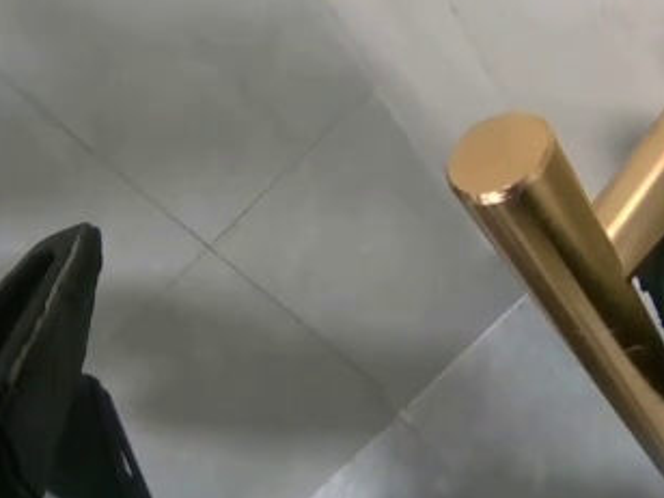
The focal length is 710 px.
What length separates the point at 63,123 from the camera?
0.525 m

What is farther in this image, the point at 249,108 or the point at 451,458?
the point at 451,458

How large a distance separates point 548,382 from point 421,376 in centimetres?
14.5

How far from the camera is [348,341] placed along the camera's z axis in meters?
0.771

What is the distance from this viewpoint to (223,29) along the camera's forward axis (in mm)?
525

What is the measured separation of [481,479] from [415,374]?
0.140m

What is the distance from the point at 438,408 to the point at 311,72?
457 mm

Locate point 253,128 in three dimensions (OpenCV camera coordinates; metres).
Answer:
(-0.064, -0.099, 0.580)

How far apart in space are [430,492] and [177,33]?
1.869 feet

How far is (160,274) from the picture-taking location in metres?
0.634

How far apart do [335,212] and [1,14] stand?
327 millimetres

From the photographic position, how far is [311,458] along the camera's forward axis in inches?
33.31

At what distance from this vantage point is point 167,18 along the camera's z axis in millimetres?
505

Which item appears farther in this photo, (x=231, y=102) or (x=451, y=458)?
(x=451, y=458)

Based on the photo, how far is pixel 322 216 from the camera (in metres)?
0.668

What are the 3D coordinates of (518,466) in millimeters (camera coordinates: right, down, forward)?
(203, 237, 762)

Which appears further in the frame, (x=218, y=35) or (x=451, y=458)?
(x=451, y=458)

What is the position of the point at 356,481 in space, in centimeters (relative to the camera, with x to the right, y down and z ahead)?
(3.1, 28.6, 85.8)

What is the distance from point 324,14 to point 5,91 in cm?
24.4

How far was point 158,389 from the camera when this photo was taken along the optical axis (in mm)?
706

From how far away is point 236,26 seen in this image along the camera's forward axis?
20.79 inches
